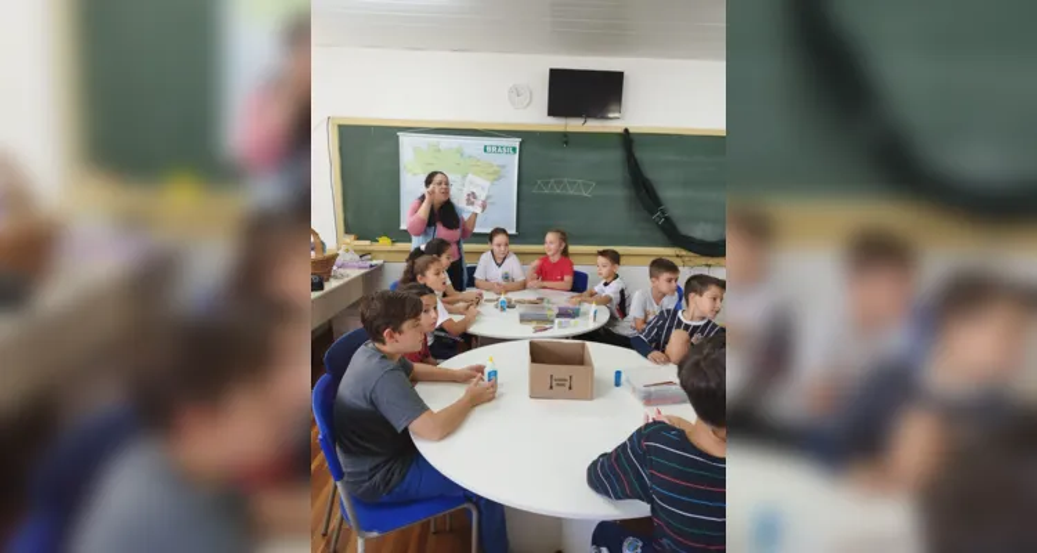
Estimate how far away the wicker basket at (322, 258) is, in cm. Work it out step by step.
Opposite edges: (314, 228), (314, 275)
Real size ≈ 31.1 cm
Size in pixels = 275 − 228 = 47 px
Focal length ≈ 470 px
Distance from the camera = focal length × real size / size in pixels = 470 × 31.1 / 47 = 311.0 cm
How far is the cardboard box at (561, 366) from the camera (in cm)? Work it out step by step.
Opposite edges: (528, 369), (593, 369)
Real size ≈ 20.1 cm
Size in pixels = 593 − 528 = 65 px
Distance from the camera = focal length × real size / size in pixels = 470 × 20.1 / 65 = 145.3 cm
